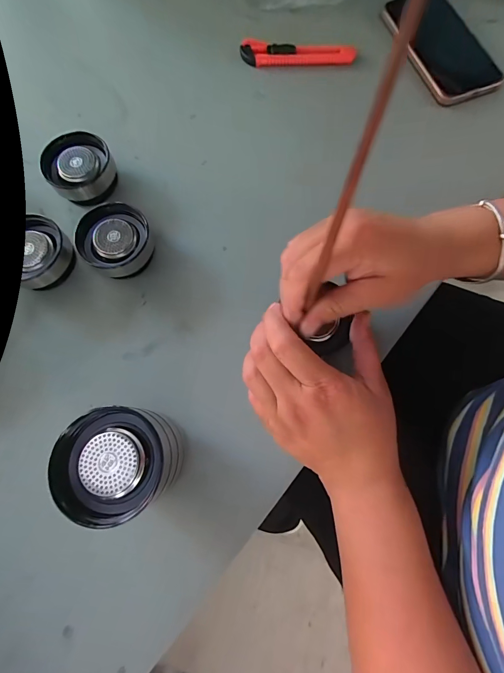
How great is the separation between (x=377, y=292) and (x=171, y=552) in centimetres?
25.7

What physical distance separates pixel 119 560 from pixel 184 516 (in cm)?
5.9

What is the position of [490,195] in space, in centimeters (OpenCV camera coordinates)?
(37.9, -22.3, 52.1)

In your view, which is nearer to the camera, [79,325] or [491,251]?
[491,251]

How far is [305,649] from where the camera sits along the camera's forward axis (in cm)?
82.6

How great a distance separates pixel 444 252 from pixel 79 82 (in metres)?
0.487

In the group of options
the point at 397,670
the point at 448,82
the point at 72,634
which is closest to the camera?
the point at 397,670

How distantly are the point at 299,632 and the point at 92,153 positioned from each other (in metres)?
1.115

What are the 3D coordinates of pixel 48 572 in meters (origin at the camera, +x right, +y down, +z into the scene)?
(-0.164, 0.190, 0.264)

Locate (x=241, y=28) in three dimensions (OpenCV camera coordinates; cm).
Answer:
(-1.3, -38.8, 41.3)

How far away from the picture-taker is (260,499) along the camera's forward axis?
0.892ft

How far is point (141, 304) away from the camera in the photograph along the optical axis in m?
0.320

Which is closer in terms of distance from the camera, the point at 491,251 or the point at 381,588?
the point at 381,588

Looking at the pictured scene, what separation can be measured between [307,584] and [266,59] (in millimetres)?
1155

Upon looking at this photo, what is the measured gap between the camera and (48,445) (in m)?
0.290

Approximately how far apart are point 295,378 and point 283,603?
0.949 metres

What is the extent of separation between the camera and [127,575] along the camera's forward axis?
25.8 centimetres

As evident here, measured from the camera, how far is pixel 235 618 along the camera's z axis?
0.859 m

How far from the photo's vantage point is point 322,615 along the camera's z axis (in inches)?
34.07

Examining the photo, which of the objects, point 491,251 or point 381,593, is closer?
point 381,593

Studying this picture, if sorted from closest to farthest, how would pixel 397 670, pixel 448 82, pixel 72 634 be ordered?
pixel 397 670, pixel 72 634, pixel 448 82

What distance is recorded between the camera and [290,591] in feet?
2.966

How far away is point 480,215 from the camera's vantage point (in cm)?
25.4
